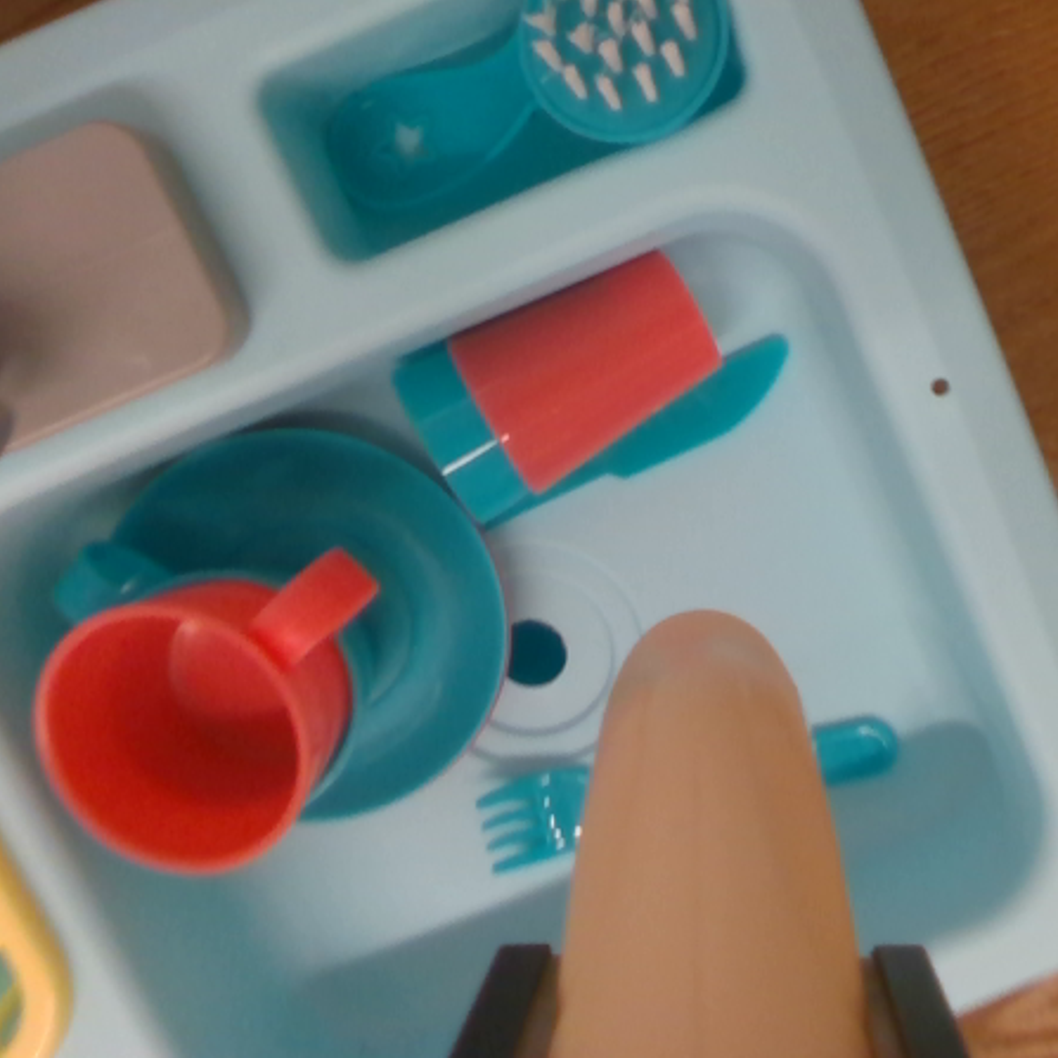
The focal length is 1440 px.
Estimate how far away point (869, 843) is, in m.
0.368
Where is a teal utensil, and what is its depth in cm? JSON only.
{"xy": [616, 50], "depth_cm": 27.5}
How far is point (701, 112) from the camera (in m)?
0.287
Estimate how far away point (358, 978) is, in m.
0.376
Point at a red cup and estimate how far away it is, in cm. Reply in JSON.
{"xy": [195, 701], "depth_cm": 33.4}
